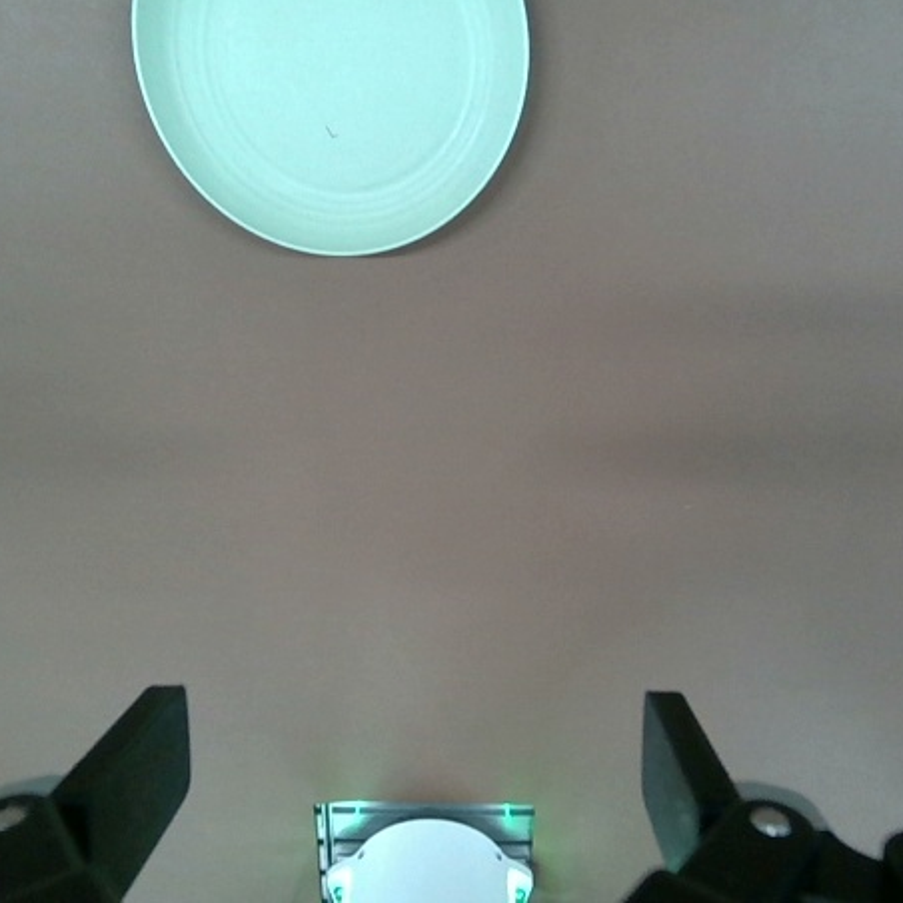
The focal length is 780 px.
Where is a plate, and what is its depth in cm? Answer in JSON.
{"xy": [334, 88], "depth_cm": 46.6}
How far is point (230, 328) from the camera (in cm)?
52.4
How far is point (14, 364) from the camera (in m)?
0.533
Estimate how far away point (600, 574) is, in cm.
60.0
